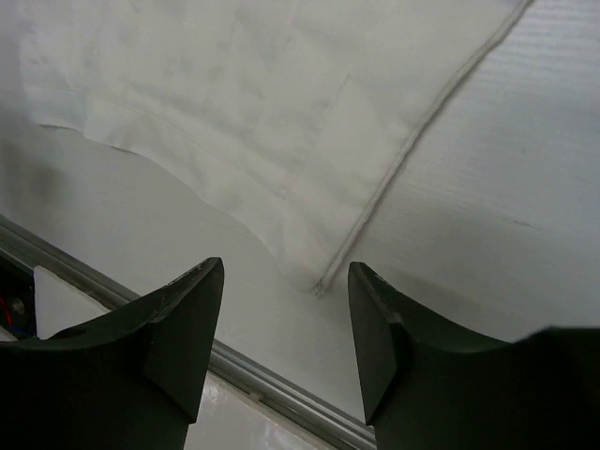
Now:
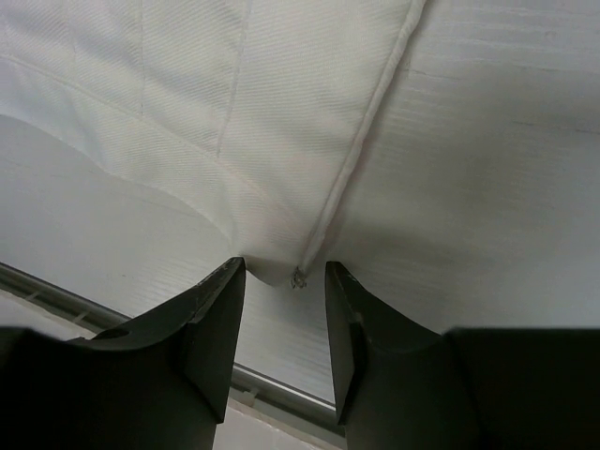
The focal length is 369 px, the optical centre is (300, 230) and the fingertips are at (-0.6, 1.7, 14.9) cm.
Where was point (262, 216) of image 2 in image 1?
[305, 243]
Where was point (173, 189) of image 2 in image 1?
[244, 219]
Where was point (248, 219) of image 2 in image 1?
[295, 244]
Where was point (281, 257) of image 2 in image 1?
[311, 271]
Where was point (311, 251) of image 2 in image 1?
[333, 268]
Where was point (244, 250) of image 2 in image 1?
[286, 265]
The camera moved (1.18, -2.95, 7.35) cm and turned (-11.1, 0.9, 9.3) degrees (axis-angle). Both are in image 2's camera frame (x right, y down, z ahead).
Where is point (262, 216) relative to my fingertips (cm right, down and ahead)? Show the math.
Same point in image 1: (305, 243)
Lens distortion: small
With the camera's turn undone = (305, 243) rotated by (11.1, -0.9, -9.3) degrees = (295, 171)
Shift in y = 171 - 216 = -45 px
Pixels from centre = 171 - 230 = -59 px
Depth = (focal length × move down - pixels from centre × move ahead) / shift = (369 × (-2.95) - (-59) × 7.35) / (-45) = (-1088.55 - (-433.65)) / (-45) = -654.9 / (-45) = 14.6 cm
Right of the camera = (x - centre x) × depth / focal length = (262 - 300) × 14.6 / 369 = -1.5 cm
Down from the camera = (y - centre y) × depth / focal length = (216 - 230) × 14.6 / 369 = -0.6 cm
From the fingertips = (right, down, depth) - fingertips = (-1.5, -0.6, 14.6) - (-0.6, 1.7, 14.9) = (-0.9, -2.3, -0.3) cm
Between the fingers? no
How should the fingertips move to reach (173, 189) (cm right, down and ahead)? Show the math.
Same point in image 1: (244, 219)
Lens distortion: small
With the camera's turn undone = (244, 219) rotated by (11.1, -0.9, -9.3) degrees = (230, 156)
Shift in x = 230 - 173 = 57 px
Pixels from centre = 230 - 300 = -70 px
Depth = (focal length × move right - pixels from centre × move ahead) / shift = (369 × 1.18 - (-70) × 7.35) / 57 = (435.42 - (-514.5)) / 57 = 949.92 / 57 = 16.7 cm
Right of the camera = (x - centre x) × depth / focal length = (173 - 300) × 16.7 / 369 = -5.7 cm
Down from the camera = (y - centre y) × depth / focal length = (189 - 230) × 16.7 / 369 = -1.9 cm
From the fingertips = (right, down, depth) - fingertips = (-5.7, -1.9, 16.7) - (-0.6, 1.7, 14.9) = (-5.1, -3.6, 1.8) cm
Between the fingers? no
